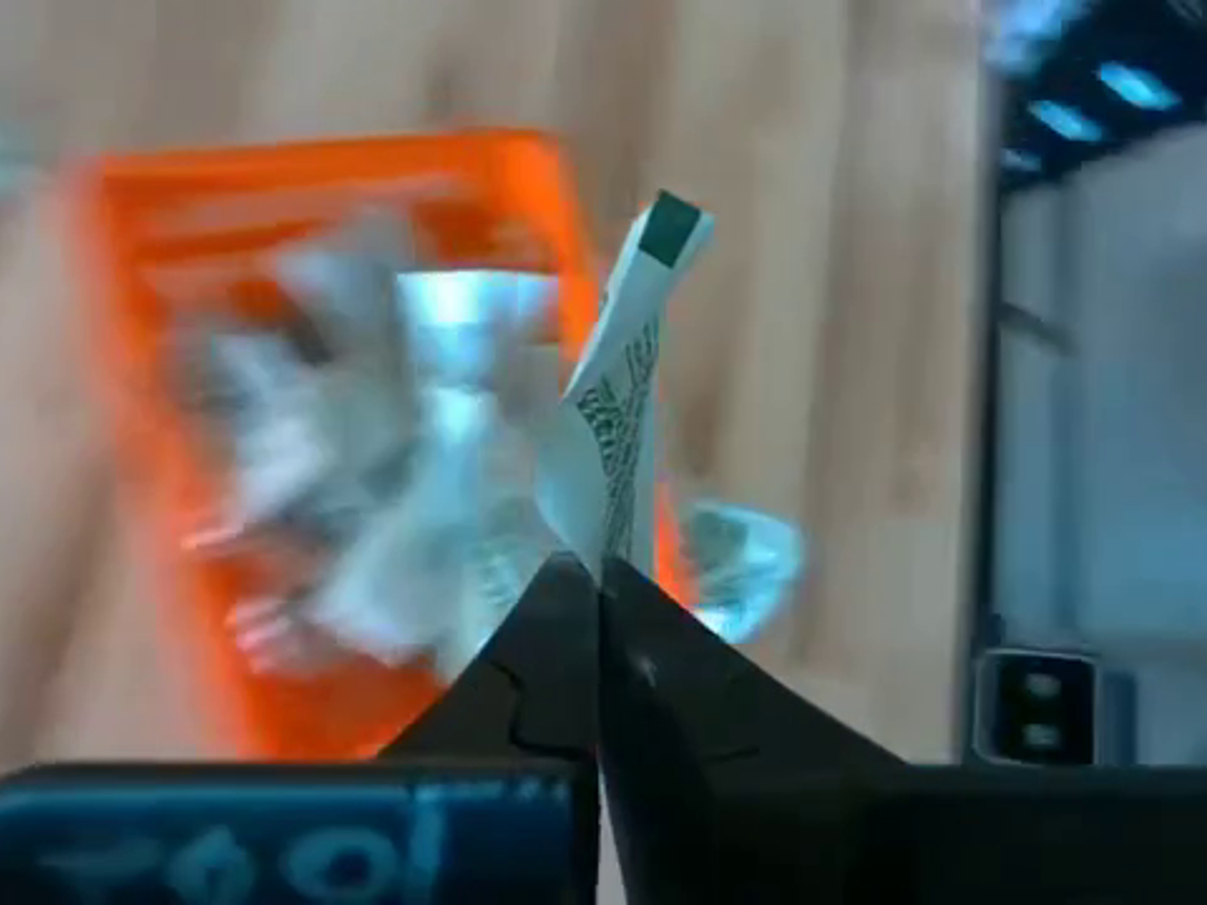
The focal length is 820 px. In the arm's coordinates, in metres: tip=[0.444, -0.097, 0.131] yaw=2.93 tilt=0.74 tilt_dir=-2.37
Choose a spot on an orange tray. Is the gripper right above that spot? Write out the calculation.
Orange tray: pixel (192, 212)
Going straight down, the gripper lands at: (388, 630)
Gap right in the picture ≈ -0.052 m
Gap up in the picture ≈ 0.087 m
Picture right, in the arm's axes = (cos(yaw), sin(yaw)) = (cos(2.93), sin(2.93)) = (-0.978, 0.210)
Picture up, in the arm's axes = (-sin(yaw), cos(yaw)) = (-0.210, -0.978)
Move = gap right × picture right + gap up × picture up = -0.052 × (-0.978, 0.210) + 0.087 × (-0.210, -0.978) = (0.033, -0.096) m
Target = tip + move = (0.444, -0.097) + (0.033, -0.096) = (0.477, -0.193) m
Length of the move = √(0.033² + (-0.096)²) = 0.102 m
Lined up (within 0.02 m)? 0.102 ≥ 0.02, so no
